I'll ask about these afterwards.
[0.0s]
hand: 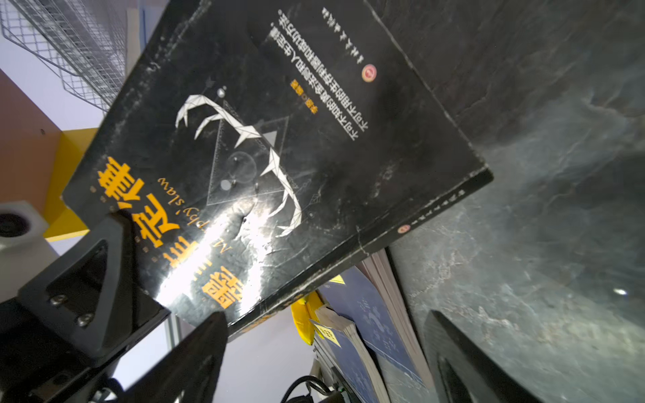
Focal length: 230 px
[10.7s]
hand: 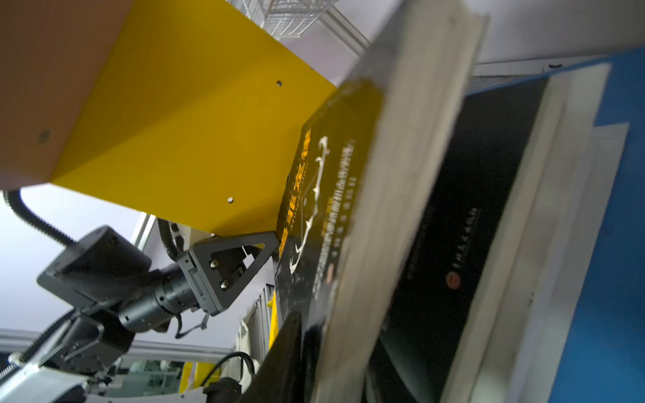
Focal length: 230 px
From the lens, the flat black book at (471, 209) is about 4 inches away.
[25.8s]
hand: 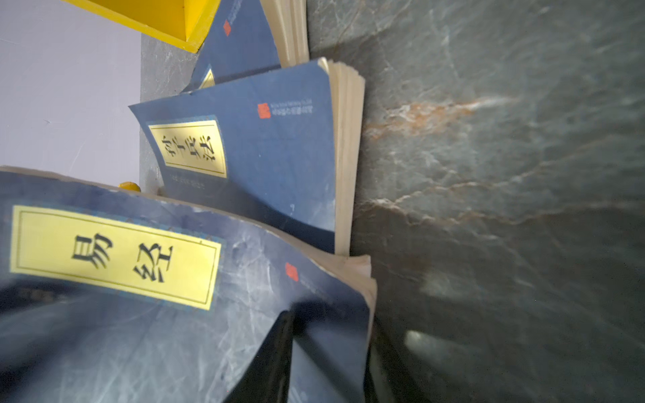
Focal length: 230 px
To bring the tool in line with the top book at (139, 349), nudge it left.
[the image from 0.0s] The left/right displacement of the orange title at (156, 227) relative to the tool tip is 4 inches left.
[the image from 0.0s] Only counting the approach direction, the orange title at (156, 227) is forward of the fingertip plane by 2 inches.
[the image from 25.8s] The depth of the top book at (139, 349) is 4 inches.
